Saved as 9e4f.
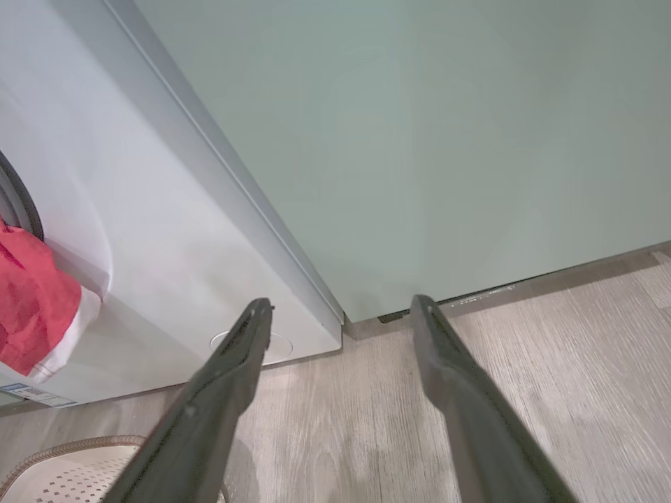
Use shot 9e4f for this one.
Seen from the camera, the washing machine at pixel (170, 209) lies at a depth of 28.7 centimetres.
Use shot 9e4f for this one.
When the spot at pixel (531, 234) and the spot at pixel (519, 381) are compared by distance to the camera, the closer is the spot at pixel (531, 234).
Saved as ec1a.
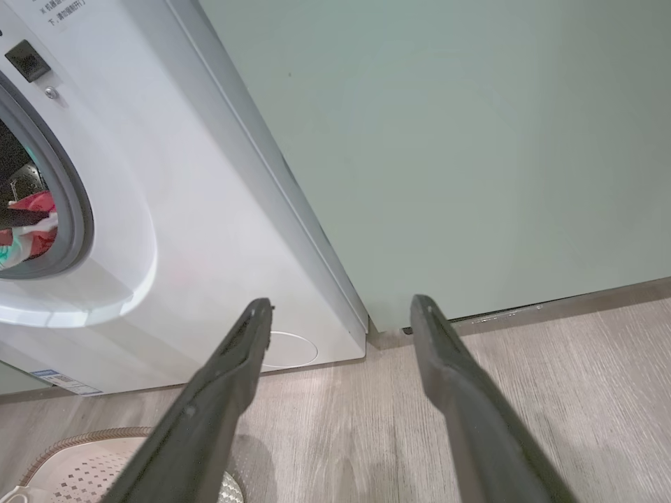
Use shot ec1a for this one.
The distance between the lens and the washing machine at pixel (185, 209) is 30.0 centimetres.
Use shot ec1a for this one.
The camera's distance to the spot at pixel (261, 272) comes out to 36.1 centimetres.
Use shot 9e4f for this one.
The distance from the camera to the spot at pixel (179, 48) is 20.1 centimetres.
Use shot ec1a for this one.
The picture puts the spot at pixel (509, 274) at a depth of 36.6 centimetres.
